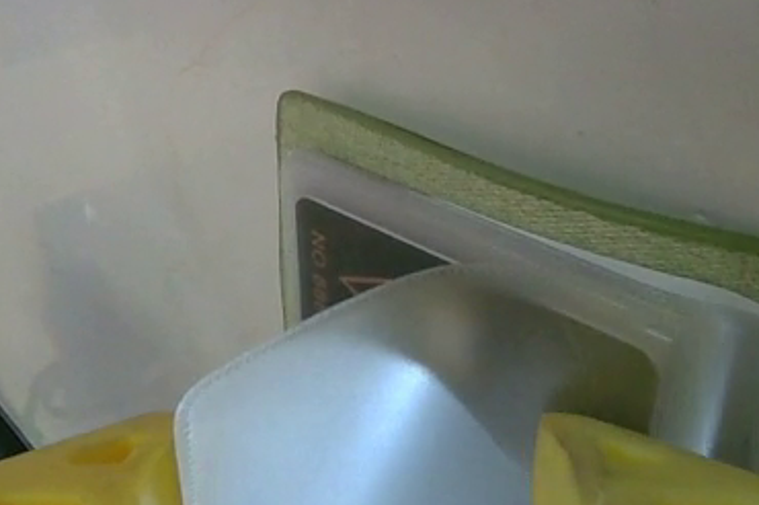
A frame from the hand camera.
How close are the fingertips to the black card, distance-wise (millimetres)?
Answer:
37
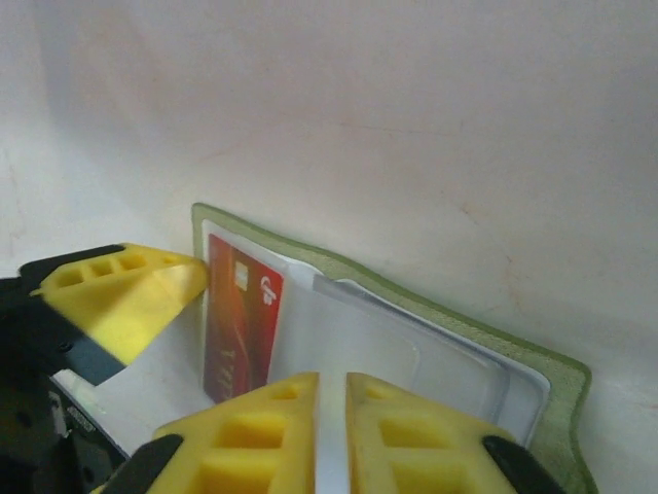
How close are the fingertips to the red credit card, distance-wise (millimetres)?
Answer:
86
